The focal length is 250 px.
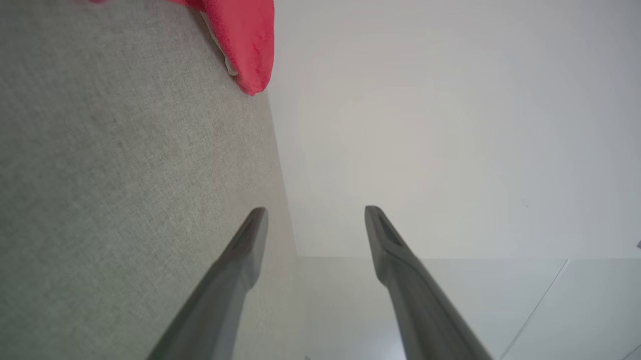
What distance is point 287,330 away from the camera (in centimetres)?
39.0

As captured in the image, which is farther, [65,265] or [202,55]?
[202,55]

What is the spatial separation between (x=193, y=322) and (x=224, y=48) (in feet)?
0.652

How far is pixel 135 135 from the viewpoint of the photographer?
0.133 metres

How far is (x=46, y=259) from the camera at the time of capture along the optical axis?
0.310ft

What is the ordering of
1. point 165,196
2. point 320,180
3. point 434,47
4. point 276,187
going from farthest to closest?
point 320,180, point 434,47, point 276,187, point 165,196

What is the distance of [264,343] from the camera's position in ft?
0.960

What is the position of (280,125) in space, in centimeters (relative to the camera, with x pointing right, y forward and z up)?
(-9.8, 62.3, 12.0)

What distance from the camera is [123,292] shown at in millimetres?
126

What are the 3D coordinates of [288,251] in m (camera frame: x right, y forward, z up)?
(-0.052, 0.411, -0.132)

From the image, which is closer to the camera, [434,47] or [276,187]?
[276,187]

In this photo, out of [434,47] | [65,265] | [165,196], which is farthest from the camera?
[434,47]

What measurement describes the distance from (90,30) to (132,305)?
0.143 metres

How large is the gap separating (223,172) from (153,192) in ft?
0.240

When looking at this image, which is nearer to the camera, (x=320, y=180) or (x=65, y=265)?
(x=65, y=265)

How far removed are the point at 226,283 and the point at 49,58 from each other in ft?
0.390

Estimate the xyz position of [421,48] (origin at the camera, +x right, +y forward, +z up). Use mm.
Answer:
(204, 479, 246)

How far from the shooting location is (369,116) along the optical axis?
574 mm

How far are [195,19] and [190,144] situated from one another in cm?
9.8

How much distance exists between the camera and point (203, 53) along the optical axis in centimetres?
19.2

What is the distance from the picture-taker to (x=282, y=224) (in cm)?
37.7

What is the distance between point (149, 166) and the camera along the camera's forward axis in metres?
0.142

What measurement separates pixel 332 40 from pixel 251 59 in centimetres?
32.9
